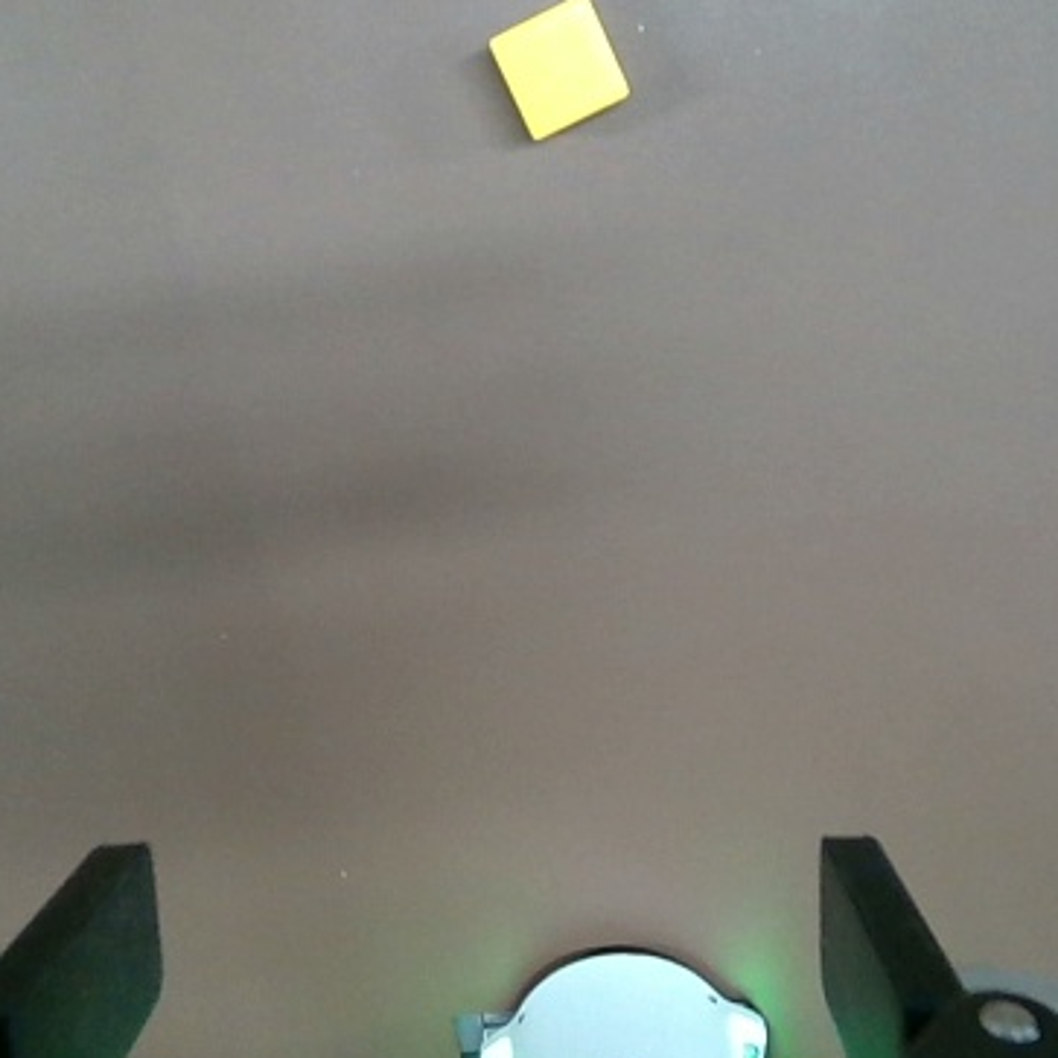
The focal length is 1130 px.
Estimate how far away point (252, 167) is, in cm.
57.7
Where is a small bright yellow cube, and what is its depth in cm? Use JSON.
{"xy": [561, 65], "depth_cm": 51.9}
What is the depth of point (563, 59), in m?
0.518
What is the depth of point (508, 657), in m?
0.660
